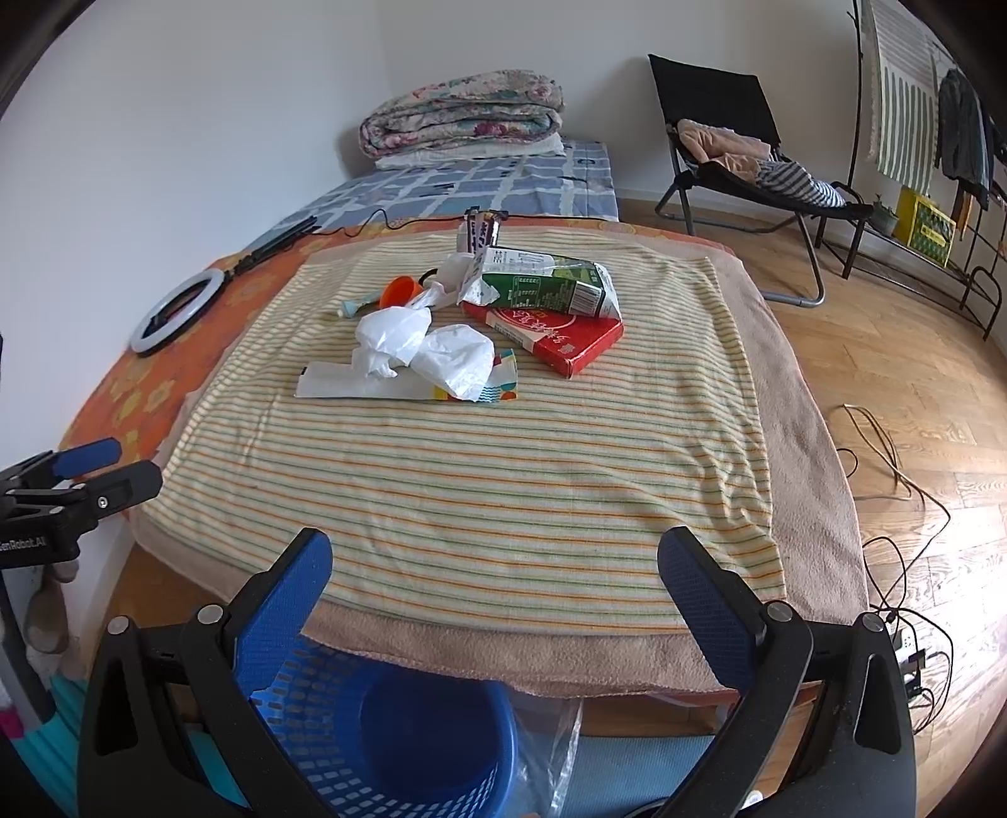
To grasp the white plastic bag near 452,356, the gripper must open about 6 cm.
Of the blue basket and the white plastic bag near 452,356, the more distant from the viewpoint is the blue basket.
